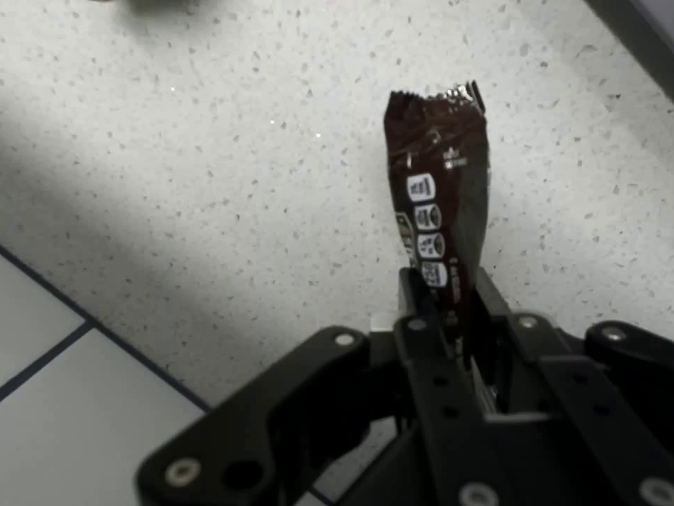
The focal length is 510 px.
The dark-brown wrapped bar at (439, 200) sits 13.6 cm from the camera.
distance from the dark-brown wrapped bar at (439, 200) to the spot at (193, 311) is roughly 16.4 cm
In camera coordinates, the spot at (384, 301) has a depth of 23.7 cm.
The camera's distance to the spot at (285, 272) comes out to 24.1 cm.
Looking at the spot at (192, 232) and the spot at (349, 98), the camera sits closer to the spot at (349, 98).
The Euclidean distance from the spot at (608, 294) to the spot at (384, 301) measures 9.6 cm.
Measured from the camera, the spot at (608, 294) is 21.5 cm away.
